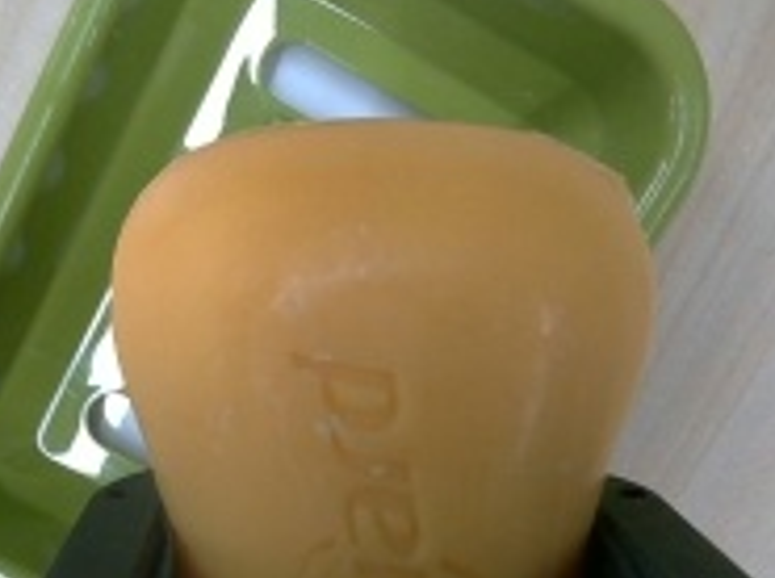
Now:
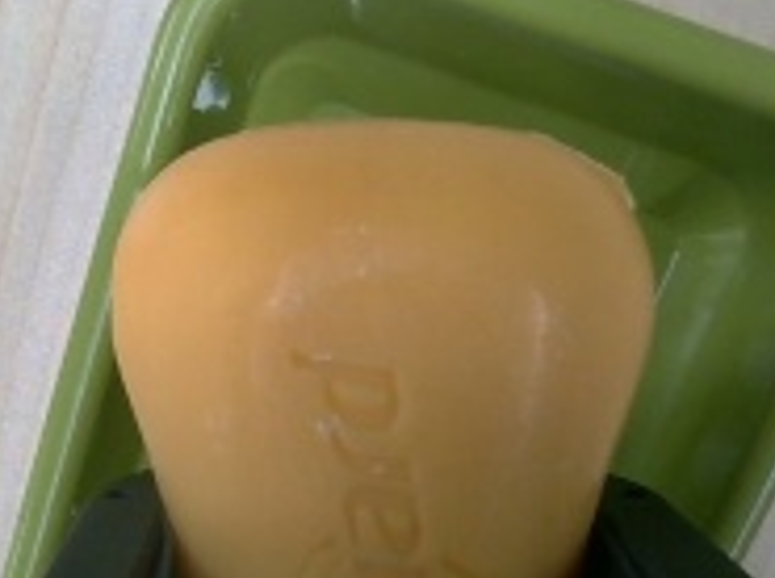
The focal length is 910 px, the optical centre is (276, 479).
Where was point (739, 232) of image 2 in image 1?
[595, 134]
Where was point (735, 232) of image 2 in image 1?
[592, 134]
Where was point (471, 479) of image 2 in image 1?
moved
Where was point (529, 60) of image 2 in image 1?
out of view
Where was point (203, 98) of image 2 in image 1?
out of view
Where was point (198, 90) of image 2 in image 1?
out of view
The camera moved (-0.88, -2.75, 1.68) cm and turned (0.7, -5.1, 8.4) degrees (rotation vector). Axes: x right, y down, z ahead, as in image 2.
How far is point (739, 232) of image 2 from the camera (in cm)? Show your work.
In image 1: (595, 134)
Lens distortion: small
Corrected for the turn = (595, 134) rotated by (-0.7, 5.1, -8.4) degrees = (631, 85)
Shift in y = 85 - 232 = -147 px
Pixels from centre = 85 - 479 = -394 px
Depth = (focal length * move down - pixels from centre * move ahead) / shift = (910 * (-2.75) - (-394) * 1.68) / (-147) = (-2502.5 - (-661.92)) / (-147) = -1840.58 / (-147) = 12.5 cm
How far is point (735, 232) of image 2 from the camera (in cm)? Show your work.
In image 1: (592, 134)
Lens distortion: small
Corrected for the turn = (592, 134) rotated by (-0.7, 5.1, -8.4) degrees = (628, 86)
Shift in y = 86 - 232 = -146 px
Pixels from centre = 86 - 479 = -393 px
Depth = (focal length * move down - pixels from centre * move ahead) / shift = (910 * (-2.75) - (-393) * 1.68) / (-146) = (-2502.5 - (-660.24)) / (-146) = -1842.26 / (-146) = 12.6 cm
